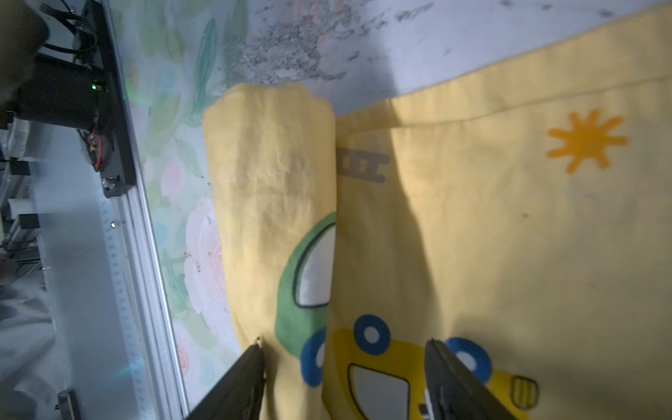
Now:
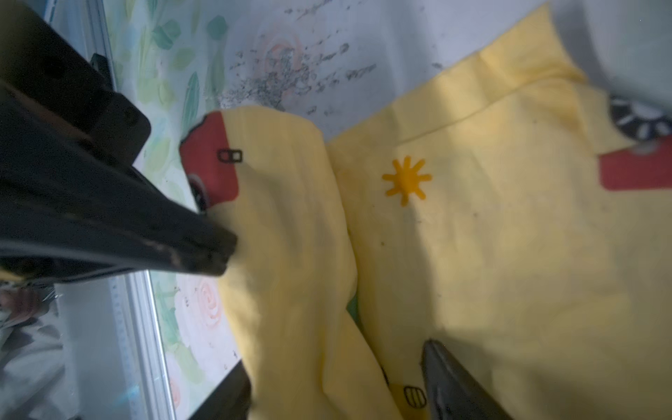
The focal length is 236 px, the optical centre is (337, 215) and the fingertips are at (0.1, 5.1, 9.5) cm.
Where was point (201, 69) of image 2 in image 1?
[220, 15]
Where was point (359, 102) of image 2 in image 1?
[410, 47]
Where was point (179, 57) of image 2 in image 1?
[192, 4]
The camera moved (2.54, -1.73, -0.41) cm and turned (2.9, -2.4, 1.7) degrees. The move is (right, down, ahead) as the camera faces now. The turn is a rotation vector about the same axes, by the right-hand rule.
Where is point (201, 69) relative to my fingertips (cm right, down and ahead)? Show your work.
Same point in image 1: (220, 15)
Lens distortion: small
Corrected for the turn = (220, 15) rotated by (-2.9, 2.4, -1.7) degrees = (231, 41)
Shift in x = 231 − 201 = 30 px
Pixels from centre = 231 − 337 = -106 px
Depth = (focal length × move right − pixels from centre × move ahead) / shift = (236 × 2.54 − (-106) × (-0.41)) / 30 = (599.44 − 43.46) / 30 = 555.98 / 30 = 18.5 cm
Right of the camera ≈ -10.7 cm
Down from the camera ≈ -10.7 cm
From the fingertips = (right, down, depth) − fingertips = (-10.7, -10.7, 18.5) − (0.1, 5.1, 9.5) = (-10.8, -15.8, 9.0) cm
Between the fingers? no
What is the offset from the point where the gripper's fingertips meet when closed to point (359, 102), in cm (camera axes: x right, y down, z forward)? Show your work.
Same point in image 1: (410, 47)
Lens distortion: small
Corrected for the turn = (410, 47) rotated by (-2.9, 2.4, -1.7) degrees = (414, 60)
Shift in x = 414 − 359 = 55 px
Pixels from centre = 414 − 337 = 77 px
Depth = (focal length × move right − pixels from centre × move ahead) / shift = (236 × 2.54 − 77 × (-0.41)) / 55 = (599.44 − (-31.57)) / 55 = 631.01 / 55 = 11.5 cm
Right of the camera ≈ 1.1 cm
Down from the camera ≈ -5.2 cm
From the fingertips = (right, down, depth) − fingertips = (1.1, -5.2, 11.5) − (0.1, 5.1, 9.5) = (1.0, -10.3, 2.0) cm
Between the fingers? no
